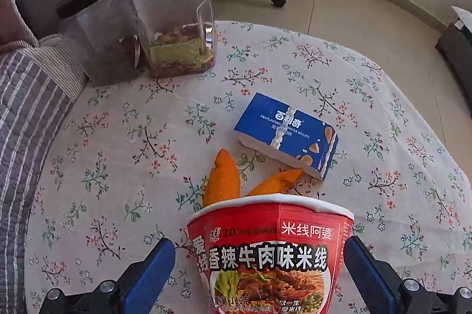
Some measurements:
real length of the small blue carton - 10.3 centimeters.
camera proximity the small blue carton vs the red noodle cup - The red noodle cup.
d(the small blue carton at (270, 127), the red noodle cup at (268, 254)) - 12.9 centimeters.
